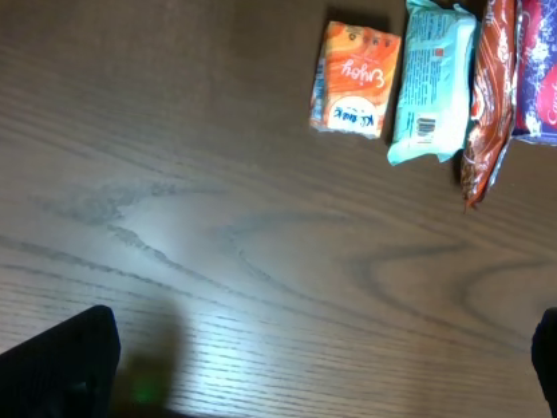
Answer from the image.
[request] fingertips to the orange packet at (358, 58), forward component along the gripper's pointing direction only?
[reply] 23.7cm
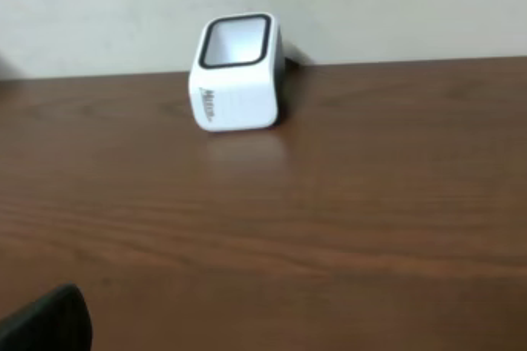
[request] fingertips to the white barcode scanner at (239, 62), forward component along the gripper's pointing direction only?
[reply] 41.4cm
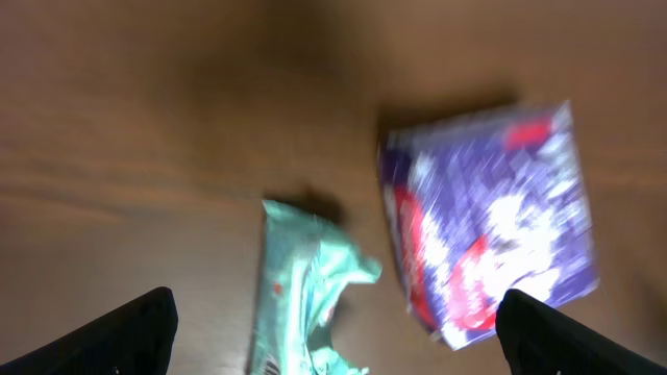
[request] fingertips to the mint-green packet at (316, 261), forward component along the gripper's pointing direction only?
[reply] 8.3cm
